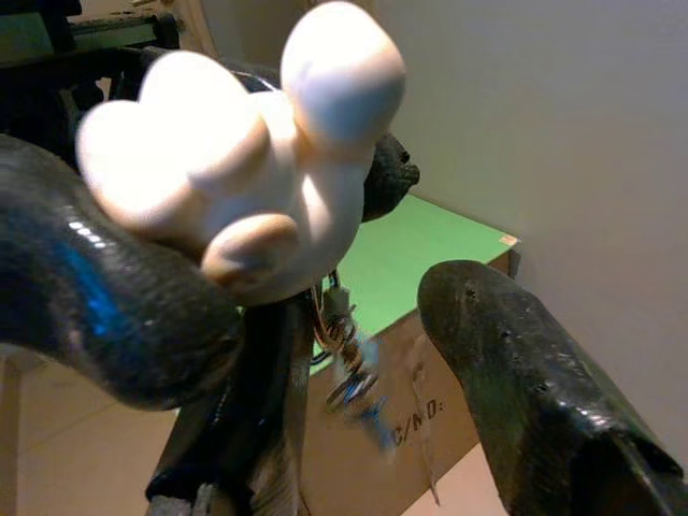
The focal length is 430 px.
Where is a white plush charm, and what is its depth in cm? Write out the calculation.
Position in the image: (189, 171)
Opposite edges: (148, 238), (396, 49)
Size in the image = sqrt((396 - 148)**2 + (238 - 49)**2) = 312 px
Actual size ~ 4.5 cm
Distance = focal length * actual size / size in the image = 430 * 4.5 / 312 = 6.2 cm
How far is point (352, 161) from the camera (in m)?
0.07
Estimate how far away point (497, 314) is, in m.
0.07
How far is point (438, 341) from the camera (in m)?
0.09
